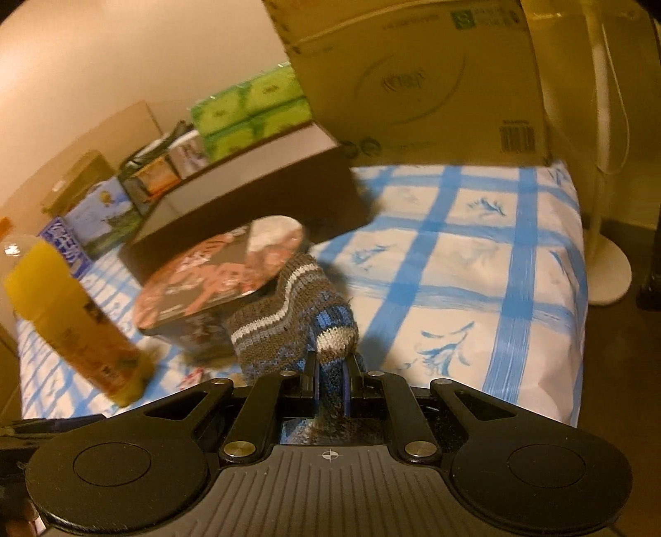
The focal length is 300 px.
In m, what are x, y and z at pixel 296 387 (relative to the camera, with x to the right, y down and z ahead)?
(-0.010, 0.032, 0.095)

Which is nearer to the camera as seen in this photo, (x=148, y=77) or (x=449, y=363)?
(x=449, y=363)

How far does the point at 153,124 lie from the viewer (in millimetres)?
1563

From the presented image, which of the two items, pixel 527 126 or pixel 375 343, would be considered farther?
pixel 527 126

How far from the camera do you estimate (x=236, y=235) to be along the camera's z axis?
328 mm

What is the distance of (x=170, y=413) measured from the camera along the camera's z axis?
0.238 feet

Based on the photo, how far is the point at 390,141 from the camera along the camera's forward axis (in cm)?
48.4

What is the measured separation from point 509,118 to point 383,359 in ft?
1.25

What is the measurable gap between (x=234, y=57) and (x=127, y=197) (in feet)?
2.68

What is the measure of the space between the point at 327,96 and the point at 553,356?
51.3 centimetres

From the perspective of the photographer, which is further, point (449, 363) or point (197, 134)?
point (197, 134)

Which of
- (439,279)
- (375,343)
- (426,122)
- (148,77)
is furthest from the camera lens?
(148,77)

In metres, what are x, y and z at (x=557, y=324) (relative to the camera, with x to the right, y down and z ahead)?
(0.191, 0.032, 0.206)

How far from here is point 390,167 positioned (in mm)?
507

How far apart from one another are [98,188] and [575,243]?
1136 mm

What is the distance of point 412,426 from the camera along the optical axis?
6.5 centimetres

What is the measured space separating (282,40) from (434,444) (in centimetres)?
59.9

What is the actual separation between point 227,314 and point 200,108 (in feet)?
1.78

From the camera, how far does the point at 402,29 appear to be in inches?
12.50

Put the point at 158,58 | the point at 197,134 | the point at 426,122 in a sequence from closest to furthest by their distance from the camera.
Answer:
the point at 426,122 < the point at 197,134 < the point at 158,58

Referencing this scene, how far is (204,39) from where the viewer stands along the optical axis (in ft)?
3.35

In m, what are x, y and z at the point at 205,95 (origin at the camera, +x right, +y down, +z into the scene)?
(-0.627, -0.968, 1.269)

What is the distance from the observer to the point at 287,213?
37.7 centimetres
